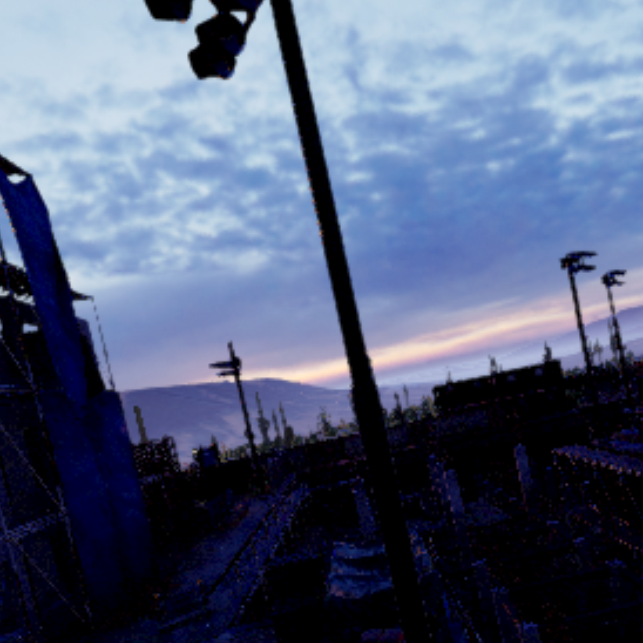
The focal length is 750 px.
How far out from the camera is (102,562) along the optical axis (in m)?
26.2

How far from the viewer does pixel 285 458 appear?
66545 mm

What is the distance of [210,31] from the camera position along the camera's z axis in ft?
32.3

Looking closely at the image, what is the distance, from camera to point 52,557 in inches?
1420

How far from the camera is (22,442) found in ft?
120

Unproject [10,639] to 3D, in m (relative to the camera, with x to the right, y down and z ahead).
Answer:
(-5.68, 6.04, 14.09)

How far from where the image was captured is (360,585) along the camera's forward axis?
1610 centimetres

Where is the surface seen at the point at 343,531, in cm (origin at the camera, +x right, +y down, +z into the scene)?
(229, 1948, 6606)

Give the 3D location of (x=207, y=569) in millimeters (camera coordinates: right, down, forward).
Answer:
(-4581, 10580, 30956)

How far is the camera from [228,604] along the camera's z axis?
23788mm

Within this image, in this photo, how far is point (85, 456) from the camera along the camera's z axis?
2743 cm

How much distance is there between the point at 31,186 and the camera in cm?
2942
